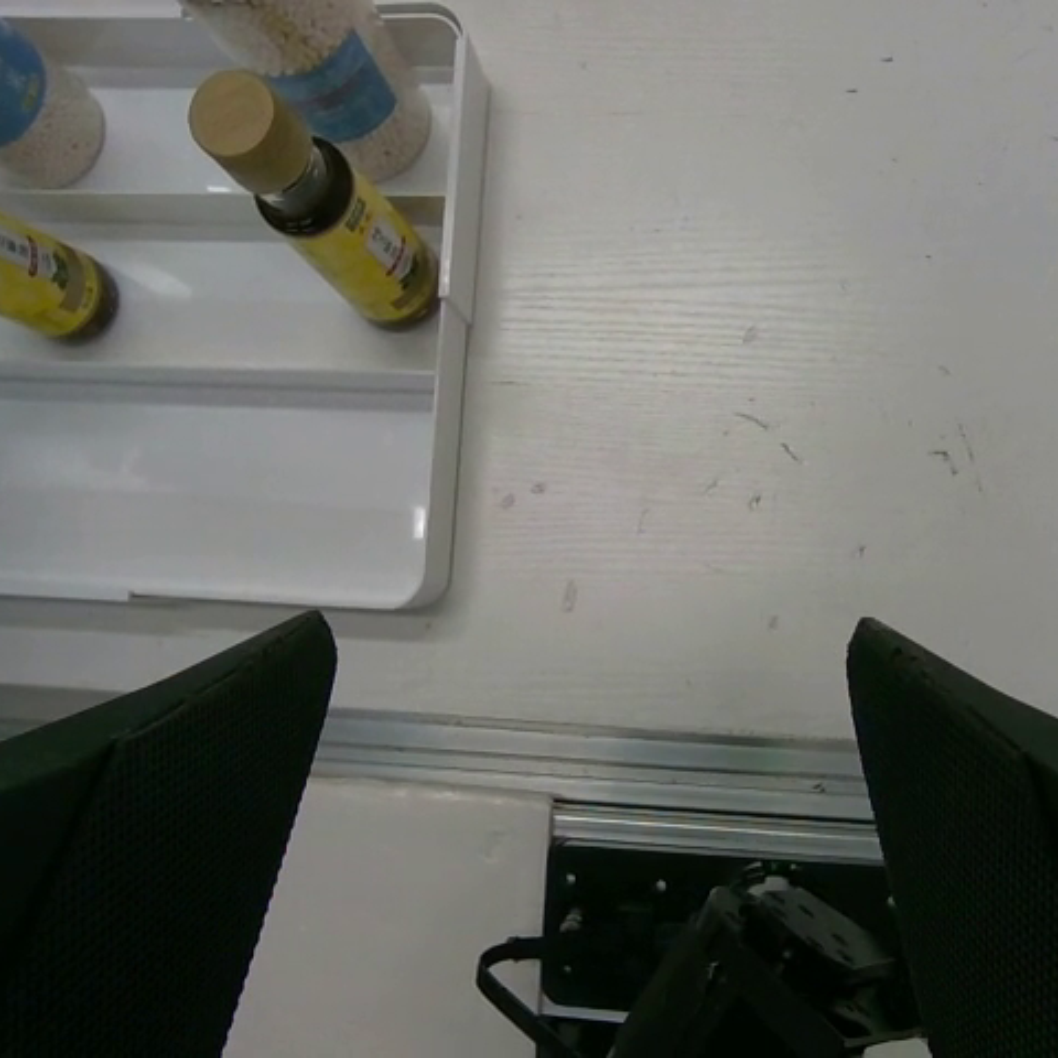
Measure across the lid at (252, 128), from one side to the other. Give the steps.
Actual size ~ 2.7 cm
Opposite edges: (218, 163), (282, 99)
Apparent size = sqrt((282 - 218)**2 + (163 - 99)**2) = 91 px
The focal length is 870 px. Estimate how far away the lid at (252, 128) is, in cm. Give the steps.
Depth = focal length * actual size / apparent size = 870 * 2.7 / 91 = 25.8 cm
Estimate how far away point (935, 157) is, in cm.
38.9
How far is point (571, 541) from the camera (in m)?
0.39
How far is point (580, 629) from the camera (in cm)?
39.1
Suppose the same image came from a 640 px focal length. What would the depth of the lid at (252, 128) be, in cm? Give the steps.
Depth = focal length * actual size / apparent size = 640 * 2.7 / 91 = 19.0 cm
